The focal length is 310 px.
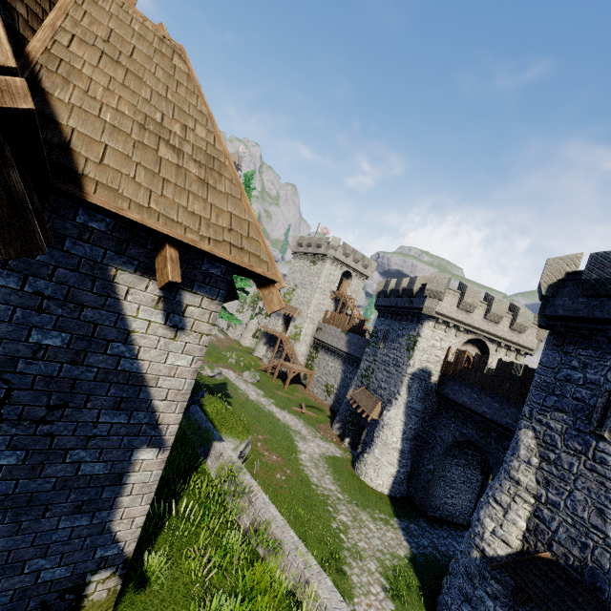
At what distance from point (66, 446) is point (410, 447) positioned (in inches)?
986

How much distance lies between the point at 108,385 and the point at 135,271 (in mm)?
1577

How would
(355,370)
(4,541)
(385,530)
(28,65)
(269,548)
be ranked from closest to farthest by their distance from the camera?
1. (28,65)
2. (4,541)
3. (269,548)
4. (385,530)
5. (355,370)

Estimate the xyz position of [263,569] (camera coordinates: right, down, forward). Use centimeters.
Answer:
(-89, 553, 639)

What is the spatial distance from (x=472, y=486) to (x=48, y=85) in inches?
1150

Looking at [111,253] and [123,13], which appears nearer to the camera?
[111,253]

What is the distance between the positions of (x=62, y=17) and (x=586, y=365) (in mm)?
17732

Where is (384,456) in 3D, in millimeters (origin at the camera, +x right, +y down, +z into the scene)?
(6071, 11663, 23547)

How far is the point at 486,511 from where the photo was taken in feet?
44.7

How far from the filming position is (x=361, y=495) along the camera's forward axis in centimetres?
2145

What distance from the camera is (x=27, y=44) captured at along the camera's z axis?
332 cm

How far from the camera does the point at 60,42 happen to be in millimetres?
3643

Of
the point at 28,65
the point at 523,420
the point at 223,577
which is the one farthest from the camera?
the point at 523,420

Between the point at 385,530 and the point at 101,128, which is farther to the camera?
the point at 385,530

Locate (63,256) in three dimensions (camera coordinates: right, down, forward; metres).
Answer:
(-2.83, -0.58, 3.58)

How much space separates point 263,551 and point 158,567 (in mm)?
3300

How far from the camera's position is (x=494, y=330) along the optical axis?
24.8m

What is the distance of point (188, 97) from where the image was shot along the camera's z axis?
4.87 meters

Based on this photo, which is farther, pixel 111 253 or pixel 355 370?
pixel 355 370

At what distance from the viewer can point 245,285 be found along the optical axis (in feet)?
49.5

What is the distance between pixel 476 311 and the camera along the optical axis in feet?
80.4

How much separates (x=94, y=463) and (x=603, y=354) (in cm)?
1643

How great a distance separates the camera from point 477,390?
20.6m
